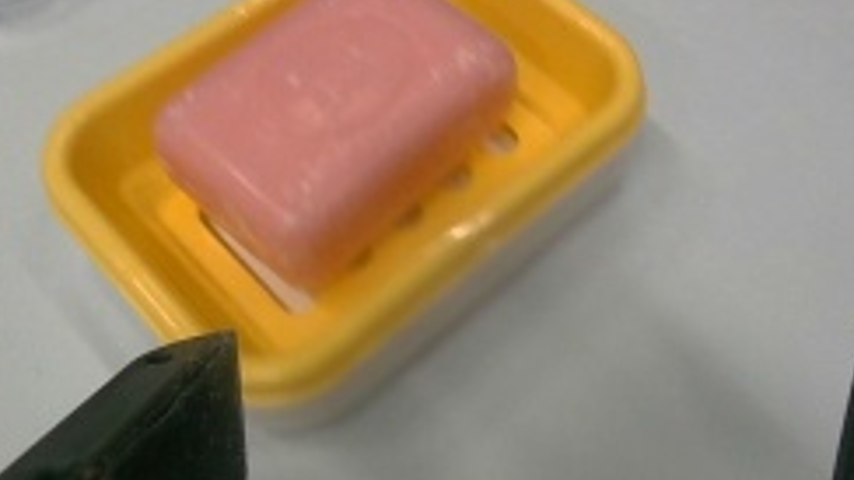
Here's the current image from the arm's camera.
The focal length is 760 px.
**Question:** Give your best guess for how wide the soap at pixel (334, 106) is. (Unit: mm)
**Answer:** I'd estimate 77 mm.

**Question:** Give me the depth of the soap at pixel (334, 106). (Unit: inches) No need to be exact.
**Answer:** It's 7 in away.

